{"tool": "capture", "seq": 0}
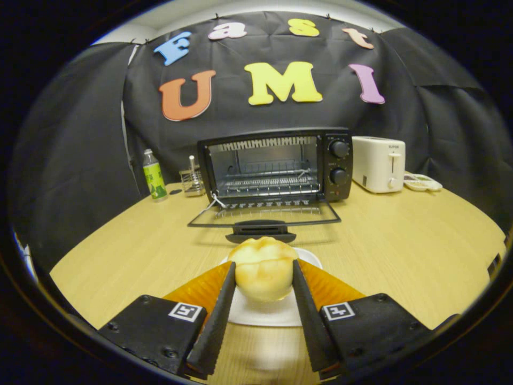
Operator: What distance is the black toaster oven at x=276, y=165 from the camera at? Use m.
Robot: From the viewpoint of this photo, the black toaster oven at x=276, y=165 is 0.566 meters away.
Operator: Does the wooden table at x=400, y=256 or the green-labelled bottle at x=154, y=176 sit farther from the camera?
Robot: Depth comparison of the wooden table at x=400, y=256 and the green-labelled bottle at x=154, y=176: the farther is the green-labelled bottle.
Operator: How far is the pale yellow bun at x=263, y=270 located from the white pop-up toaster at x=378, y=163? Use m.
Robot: The Euclidean distance from the pale yellow bun at x=263, y=270 to the white pop-up toaster at x=378, y=163 measures 0.420 meters.
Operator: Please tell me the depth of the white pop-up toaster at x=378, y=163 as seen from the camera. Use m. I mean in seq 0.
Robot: The photo places the white pop-up toaster at x=378, y=163 at a depth of 0.363 meters.
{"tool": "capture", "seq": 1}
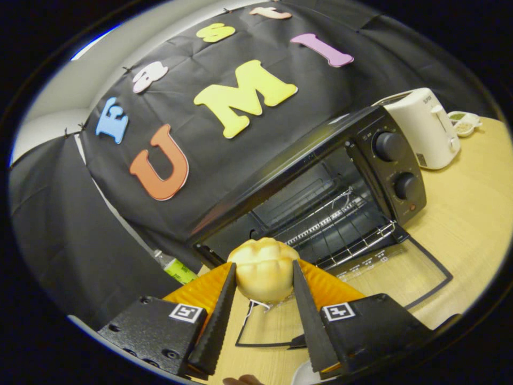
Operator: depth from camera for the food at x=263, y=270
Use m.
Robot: The food at x=263, y=270 has a depth from the camera of 0.118 meters.
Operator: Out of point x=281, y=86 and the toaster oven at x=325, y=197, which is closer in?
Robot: Checking point x=281, y=86 against the toaster oven at x=325, y=197, the one with less depth is the toaster oven at x=325, y=197.
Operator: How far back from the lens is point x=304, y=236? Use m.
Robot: Point x=304, y=236 lies at roughly 0.310 meters from the camera.
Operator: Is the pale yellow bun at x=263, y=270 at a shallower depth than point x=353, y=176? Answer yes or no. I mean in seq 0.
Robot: Yes
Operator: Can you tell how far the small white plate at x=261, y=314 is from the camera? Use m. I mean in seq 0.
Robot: Seen from the camera, the small white plate at x=261, y=314 lies at a depth of 0.139 meters.
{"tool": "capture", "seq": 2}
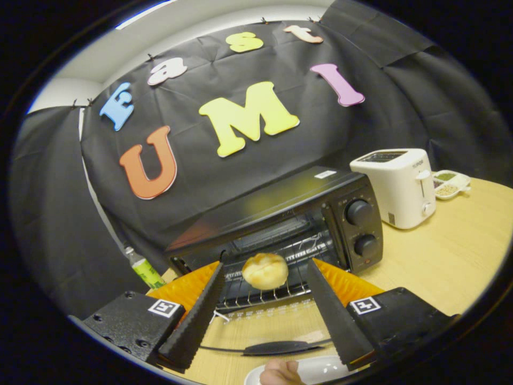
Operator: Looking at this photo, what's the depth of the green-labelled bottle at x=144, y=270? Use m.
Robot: The range from the camera to the green-labelled bottle at x=144, y=270 is 0.392 meters.
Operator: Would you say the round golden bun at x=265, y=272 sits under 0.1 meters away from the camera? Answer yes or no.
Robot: No
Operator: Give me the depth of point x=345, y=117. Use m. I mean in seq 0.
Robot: Point x=345, y=117 is at a depth of 0.663 meters.
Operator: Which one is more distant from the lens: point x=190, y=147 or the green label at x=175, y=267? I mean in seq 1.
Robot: Between point x=190, y=147 and the green label at x=175, y=267, the greater distance from the camera belongs to point x=190, y=147.
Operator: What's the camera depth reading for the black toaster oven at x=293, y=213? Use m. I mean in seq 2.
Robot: The camera's distance to the black toaster oven at x=293, y=213 comes out to 0.200 meters.
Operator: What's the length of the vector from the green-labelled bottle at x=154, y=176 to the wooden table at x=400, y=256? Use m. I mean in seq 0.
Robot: The actual distance between the green-labelled bottle at x=154, y=176 and the wooden table at x=400, y=256 is close to 0.691 meters.
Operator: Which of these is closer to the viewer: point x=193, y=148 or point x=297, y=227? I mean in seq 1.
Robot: Between point x=193, y=148 and point x=297, y=227, the lens is nearest to point x=297, y=227.
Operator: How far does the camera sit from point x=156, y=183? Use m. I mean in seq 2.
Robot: The photo places point x=156, y=183 at a depth of 0.653 meters.
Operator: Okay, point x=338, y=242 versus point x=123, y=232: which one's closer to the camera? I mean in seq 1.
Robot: Measured from the camera, the closer of point x=338, y=242 and point x=123, y=232 is point x=338, y=242.
